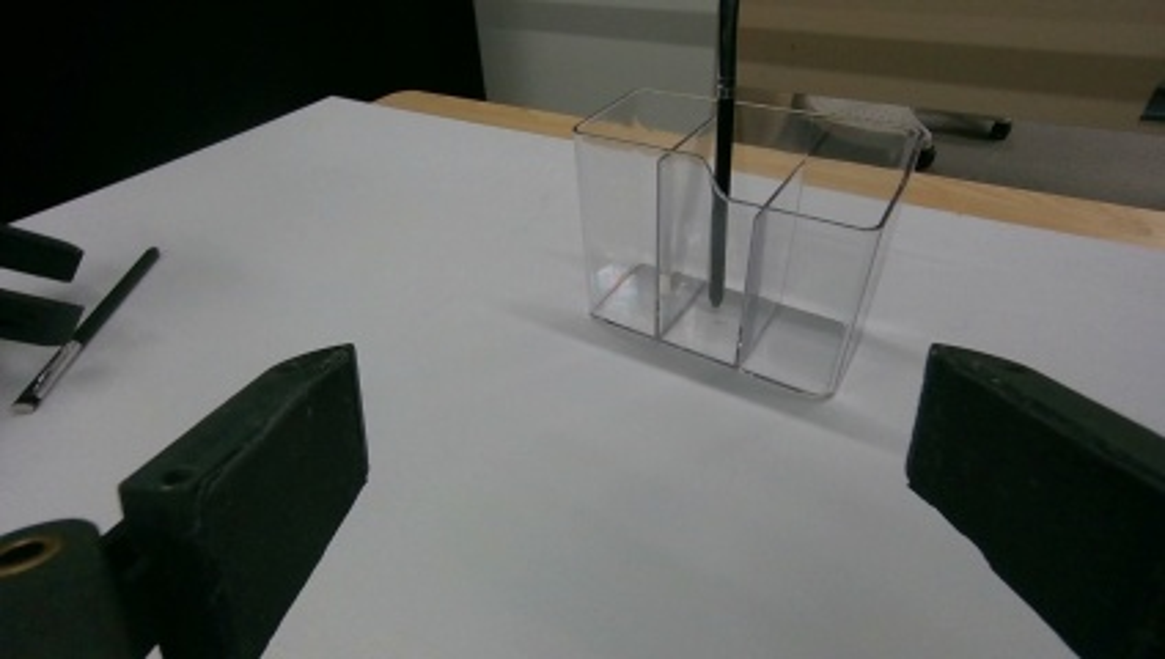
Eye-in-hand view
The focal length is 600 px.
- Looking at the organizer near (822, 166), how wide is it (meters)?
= 0.127
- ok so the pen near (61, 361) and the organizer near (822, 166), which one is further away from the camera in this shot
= pen
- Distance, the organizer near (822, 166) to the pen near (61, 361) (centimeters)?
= 39.2
